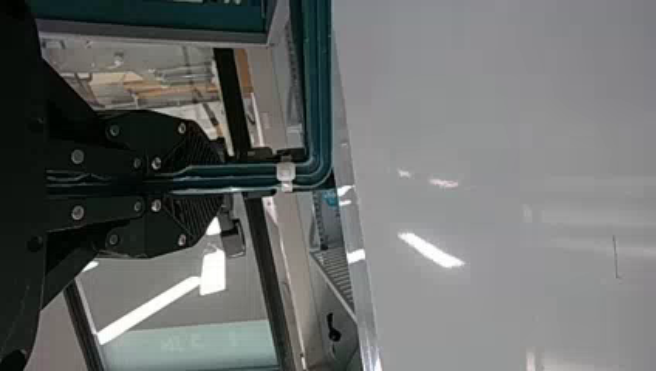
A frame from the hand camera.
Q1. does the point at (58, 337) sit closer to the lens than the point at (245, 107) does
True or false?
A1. False.

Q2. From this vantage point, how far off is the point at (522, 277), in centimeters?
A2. Looks like 29 cm.

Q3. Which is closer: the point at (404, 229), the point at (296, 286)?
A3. The nearer one is the point at (404, 229).

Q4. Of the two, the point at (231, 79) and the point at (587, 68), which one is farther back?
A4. The point at (231, 79) is more distant.

